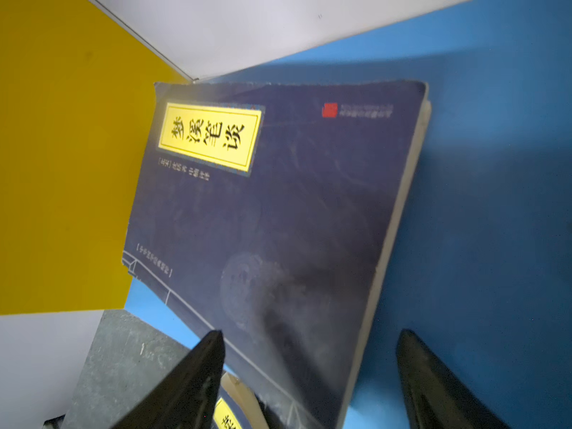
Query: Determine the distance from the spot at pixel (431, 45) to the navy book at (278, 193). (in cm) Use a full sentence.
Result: Measured in 3D, the distance from the spot at pixel (431, 45) to the navy book at (278, 193) is 10.4 centimetres.
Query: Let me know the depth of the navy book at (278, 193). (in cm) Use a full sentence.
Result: From the viewpoint of this photo, the navy book at (278, 193) is 11.1 centimetres away.
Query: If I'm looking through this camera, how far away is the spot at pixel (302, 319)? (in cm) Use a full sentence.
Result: The spot at pixel (302, 319) sits 9.8 centimetres from the camera.
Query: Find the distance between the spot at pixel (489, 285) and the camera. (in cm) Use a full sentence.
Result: The picture puts the spot at pixel (489, 285) at a depth of 8.4 centimetres.
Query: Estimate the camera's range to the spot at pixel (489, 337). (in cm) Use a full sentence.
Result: The spot at pixel (489, 337) sits 8.2 centimetres from the camera.
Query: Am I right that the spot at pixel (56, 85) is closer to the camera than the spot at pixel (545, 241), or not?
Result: Nope.
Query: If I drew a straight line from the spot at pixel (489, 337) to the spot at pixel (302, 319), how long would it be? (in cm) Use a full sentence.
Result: A string stretched from the spot at pixel (489, 337) to the spot at pixel (302, 319) would measure 6.9 centimetres.
